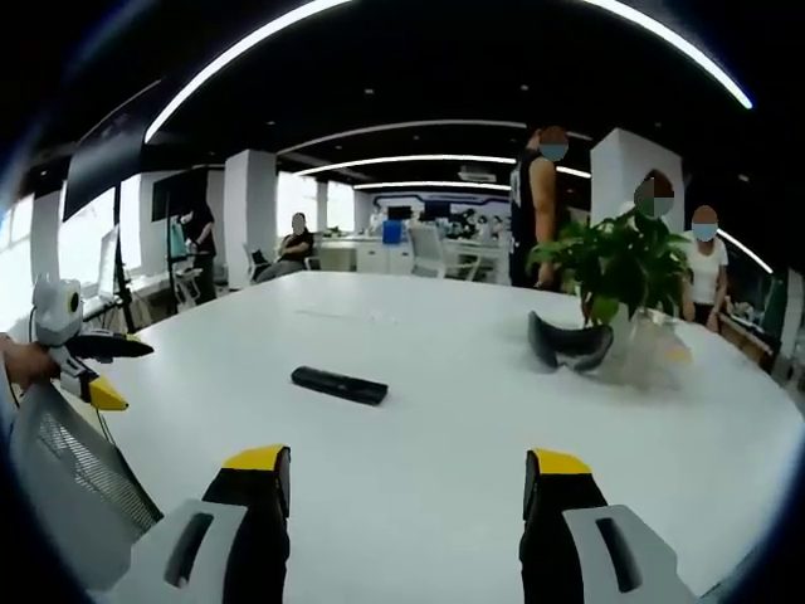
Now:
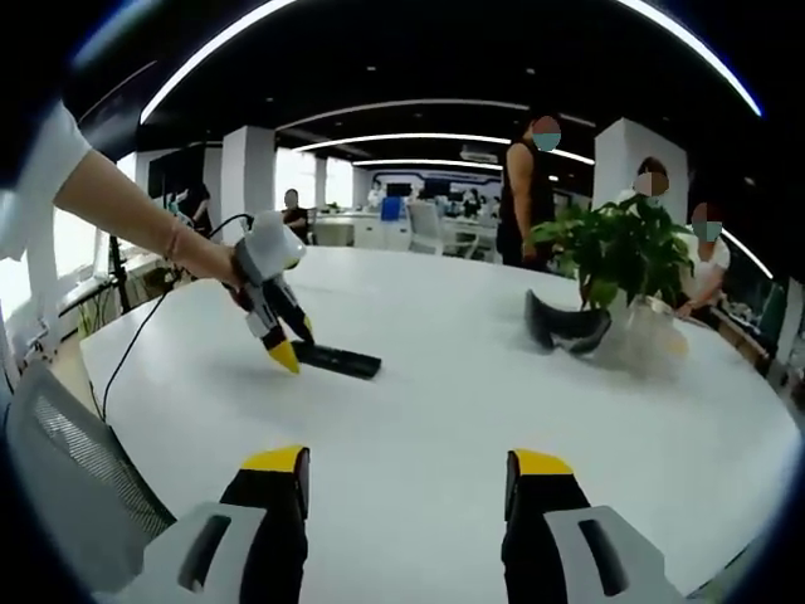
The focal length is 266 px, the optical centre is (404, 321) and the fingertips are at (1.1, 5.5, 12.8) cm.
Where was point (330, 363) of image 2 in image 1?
[337, 389]
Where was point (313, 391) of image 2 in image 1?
[321, 416]
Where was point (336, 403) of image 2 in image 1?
[344, 427]
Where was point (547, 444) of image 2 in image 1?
[562, 448]
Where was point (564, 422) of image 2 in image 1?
[569, 438]
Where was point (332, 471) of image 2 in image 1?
[340, 490]
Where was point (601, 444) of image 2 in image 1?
[607, 458]
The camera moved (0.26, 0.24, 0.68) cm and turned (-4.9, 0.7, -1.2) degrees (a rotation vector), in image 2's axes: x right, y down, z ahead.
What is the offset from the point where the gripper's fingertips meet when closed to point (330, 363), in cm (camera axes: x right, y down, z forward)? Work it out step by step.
Same point in image 1: (337, 389)
Lens distortion: small
With the camera's turn undone = (337, 389) rotated by (4.9, -0.7, 1.2) degrees = (334, 364)
Disparity in x = 334 - 330 = 4 px, too small to triangulate
Estimated depth ≈ 34.8 cm
Right of the camera ≈ -10.0 cm
Down from the camera ≈ 5.6 cm
From the fingertips = (right, down, depth) - fingertips = (-10.0, 5.6, 34.8) - (1.1, 5.5, 12.8) = (-11.1, 0.1, 22.0) cm
Would closing now pinch that exact spot? no
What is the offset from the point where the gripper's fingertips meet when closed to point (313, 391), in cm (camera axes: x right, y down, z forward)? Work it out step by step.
Same point in image 1: (321, 416)
Lens distortion: small
With the camera's turn undone = (321, 416) rotated by (4.9, -0.7, 1.2) degrees = (318, 390)
Disparity in x = 318 - 313 = 5 px, too small to triangulate
Estimated depth ≈ 30.5 cm
Right of the camera ≈ -11.1 cm
Down from the camera ≈ 8.6 cm
From the fingertips = (right, down, depth) - fingertips = (-11.1, 8.6, 30.5) - (1.1, 5.5, 12.8) = (-12.2, 3.1, 17.7) cm
Would closing now pinch that exact spot? no
